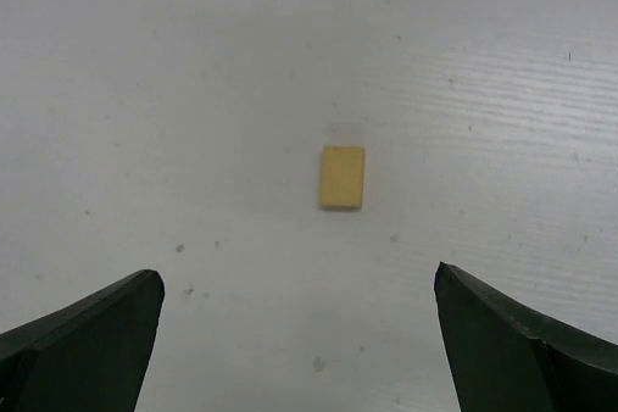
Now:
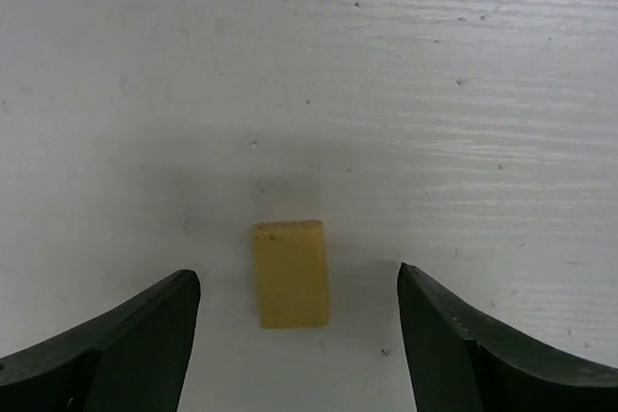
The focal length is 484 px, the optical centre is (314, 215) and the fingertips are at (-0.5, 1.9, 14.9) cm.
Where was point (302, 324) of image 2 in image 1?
[345, 205]
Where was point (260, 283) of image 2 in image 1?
[323, 175]
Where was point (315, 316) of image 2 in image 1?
[353, 198]
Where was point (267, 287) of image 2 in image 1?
[328, 177]
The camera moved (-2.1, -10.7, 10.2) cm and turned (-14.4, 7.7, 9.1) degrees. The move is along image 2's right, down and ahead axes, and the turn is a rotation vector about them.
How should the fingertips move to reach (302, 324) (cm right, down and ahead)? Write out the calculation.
In image 1: (345, 205)
Lens distortion: small
Corrected for the turn = (345, 205) rotated by (14.4, -7.7, -9.1) degrees = (268, 81)
Disparity in y = 81 - 324 = -243 px
Pixels from centre = 81 - 215 = -134 px
Depth = (focal length × move down - pixels from centre × move ahead) / disparity = (484 × (-10.7) - (-134) × 10.2) / (-243) = (-5178.8 - (-1366.8)) / (-243) = -3812 / (-243) = 15.7 cm
Right of the camera = (x - centre x) × depth / focal length = (302 - 314) × 15.7 / 484 = -0.4 cm
Down from the camera = (y - centre y) × depth / focal length = (324 - 215) × 15.7 / 484 = 3.5 cm
Offset = (right, down, depth) - fingertips = (-0.4, 3.5, 15.7) - (-0.5, 1.9, 14.9) = (0.1, 1.6, 0.8) cm
Would closing now pinch that exact spot? maybe
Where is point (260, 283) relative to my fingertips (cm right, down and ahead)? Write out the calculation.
In image 1: (323, 175)
Lens distortion: small
Corrected for the turn = (323, 175) rotated by (14.4, -7.7, -9.1) degrees = (239, 51)
Disparity in y = 51 - 283 = -232 px
Pixels from centre = 51 - 215 = -164 px
Depth = (focal length × move down - pixels from centre × move ahead) / disparity = (484 × (-10.7) - (-164) × 10.2) / (-232) = (-5178.8 - (-1672.8)) / (-232) = -3506 / (-232) = 15.1 cm
Right of the camera = (x - centre x) × depth / focal length = (260 - 314) × 15.1 / 484 = -1.7 cm
Down from the camera = (y - centre y) × depth / focal length = (283 - 215) × 15.1 / 484 = 2.1 cm
Offset = (right, down, depth) - fingertips = (-1.7, 2.1, 15.1) - (-0.5, 1.9, 14.9) = (-1.2, 0.2, 0.2) cm
Would closing now pinch that exact spot? yes
